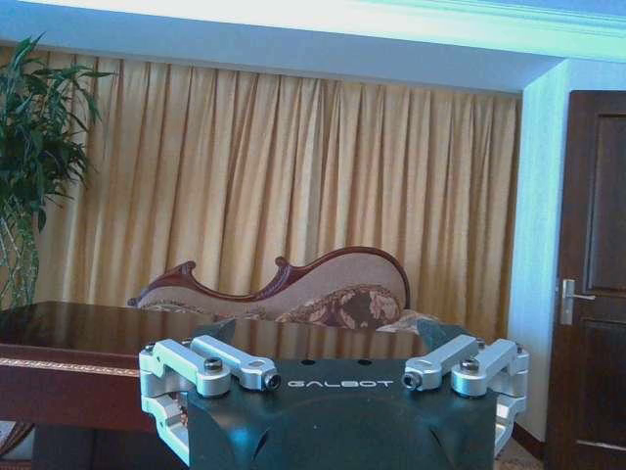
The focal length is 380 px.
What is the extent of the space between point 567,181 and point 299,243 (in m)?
1.722

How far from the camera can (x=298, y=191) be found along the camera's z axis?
2927mm

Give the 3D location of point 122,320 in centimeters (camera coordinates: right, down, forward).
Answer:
(-49.8, 22.2, 102.2)

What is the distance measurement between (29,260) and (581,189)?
3.185 metres

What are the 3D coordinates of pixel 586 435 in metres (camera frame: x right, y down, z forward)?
(1.445, 1.026, 1.975)

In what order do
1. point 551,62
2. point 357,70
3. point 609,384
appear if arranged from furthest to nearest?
point 357,70
point 551,62
point 609,384

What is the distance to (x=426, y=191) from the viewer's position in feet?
9.872

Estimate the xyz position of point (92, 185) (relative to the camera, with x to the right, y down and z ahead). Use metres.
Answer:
(-1.642, -0.398, 2.890)

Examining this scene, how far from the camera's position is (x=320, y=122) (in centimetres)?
296.7

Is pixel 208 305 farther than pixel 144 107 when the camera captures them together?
No

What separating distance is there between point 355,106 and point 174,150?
4.720ft

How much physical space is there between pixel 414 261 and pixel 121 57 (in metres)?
2.721

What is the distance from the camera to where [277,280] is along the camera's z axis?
2396 mm

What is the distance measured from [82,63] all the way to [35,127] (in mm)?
1052

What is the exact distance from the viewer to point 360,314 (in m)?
2.084

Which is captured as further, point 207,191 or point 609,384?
point 207,191

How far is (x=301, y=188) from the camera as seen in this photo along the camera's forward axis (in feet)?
9.546

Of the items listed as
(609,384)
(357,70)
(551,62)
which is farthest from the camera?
(357,70)

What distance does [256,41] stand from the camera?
7.706ft

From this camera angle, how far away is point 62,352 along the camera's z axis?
0.755 meters

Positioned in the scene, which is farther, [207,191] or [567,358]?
[207,191]

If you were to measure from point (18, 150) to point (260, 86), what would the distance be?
166.0cm

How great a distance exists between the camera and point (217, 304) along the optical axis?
2303mm
